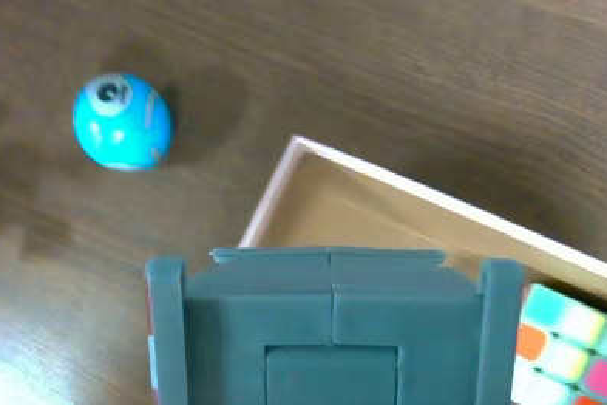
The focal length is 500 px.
To reach the blue ball, the coloured puzzle cube at (581, 348) would have to move horizontally in the image, toward the left.
Vertical direction in the photo, the coloured puzzle cube at (581, 348) to the blue ball: up.
